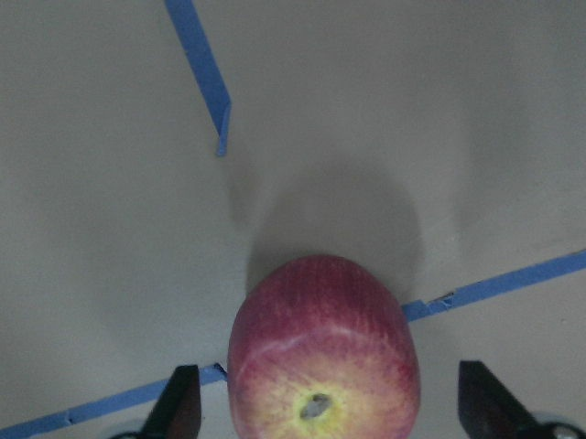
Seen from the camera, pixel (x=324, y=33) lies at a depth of 6.3 in.
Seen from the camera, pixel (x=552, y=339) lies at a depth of 8.0 in.
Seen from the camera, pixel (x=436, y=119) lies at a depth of 6.7 in.
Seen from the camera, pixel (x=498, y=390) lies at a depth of 4.8 in.
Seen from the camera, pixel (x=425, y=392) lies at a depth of 8.5 in.
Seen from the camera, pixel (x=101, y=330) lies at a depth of 8.0 in.
